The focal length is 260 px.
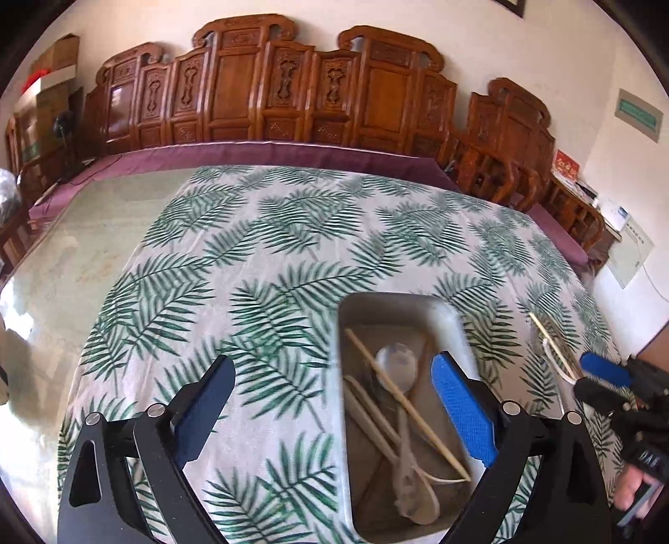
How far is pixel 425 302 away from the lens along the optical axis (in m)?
0.242

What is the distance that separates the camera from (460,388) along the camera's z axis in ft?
0.283

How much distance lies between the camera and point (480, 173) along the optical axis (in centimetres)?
79.8

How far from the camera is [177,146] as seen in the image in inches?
35.63

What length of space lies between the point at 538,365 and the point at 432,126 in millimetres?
1167

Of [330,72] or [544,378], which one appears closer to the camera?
[544,378]

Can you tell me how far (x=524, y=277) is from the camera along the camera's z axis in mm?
391

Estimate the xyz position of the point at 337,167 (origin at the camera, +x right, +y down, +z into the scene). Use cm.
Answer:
(1.1, -41.4, 84.0)

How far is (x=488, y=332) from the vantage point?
0.290 meters

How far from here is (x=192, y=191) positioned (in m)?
0.420

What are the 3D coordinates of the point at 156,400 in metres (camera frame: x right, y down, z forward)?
(-0.163, 0.106, 0.177)

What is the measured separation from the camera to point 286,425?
0.625 ft

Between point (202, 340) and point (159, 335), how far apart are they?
0.053 metres

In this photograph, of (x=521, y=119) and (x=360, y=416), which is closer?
(x=360, y=416)

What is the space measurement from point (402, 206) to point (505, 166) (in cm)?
52.6

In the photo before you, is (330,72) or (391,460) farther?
(330,72)

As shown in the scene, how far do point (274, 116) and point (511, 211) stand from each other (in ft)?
3.351
